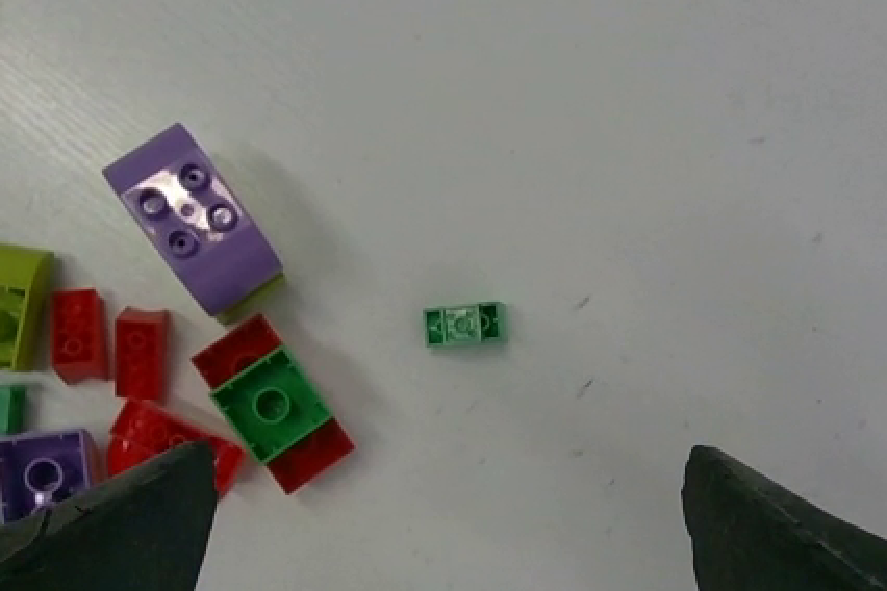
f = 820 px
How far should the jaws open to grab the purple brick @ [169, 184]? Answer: 1.2 inches
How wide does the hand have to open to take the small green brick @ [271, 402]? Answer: 1.2 inches
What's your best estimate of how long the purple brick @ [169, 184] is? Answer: 2.4 inches
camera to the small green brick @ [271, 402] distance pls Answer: 11.7 inches
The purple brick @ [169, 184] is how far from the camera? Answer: 10.7 inches
